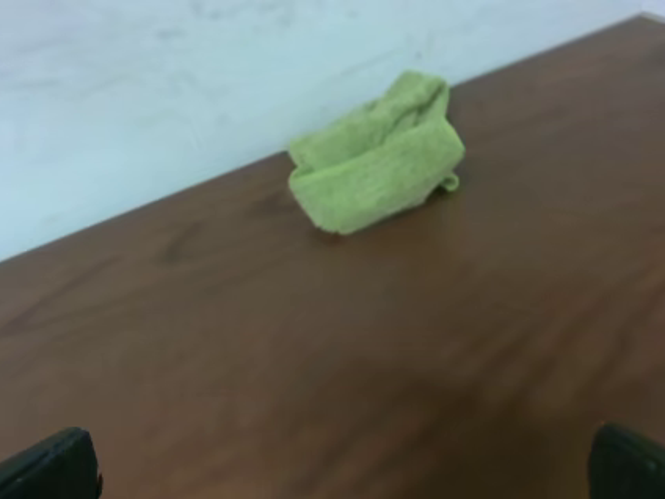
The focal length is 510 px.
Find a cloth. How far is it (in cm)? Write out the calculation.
Pixel: (377, 162)
Edge pixels: (291, 189), (447, 123)
Apparent size = √((447 - 291)² + (189 - 123)²) = 169 px
True size ≈ 12.3 cm
Depth = focal length × true size / apparent size = 510 × 12.3 / 169 = 37.1 cm
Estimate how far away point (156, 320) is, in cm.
37.7
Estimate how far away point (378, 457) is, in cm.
26.6
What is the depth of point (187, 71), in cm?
44.1
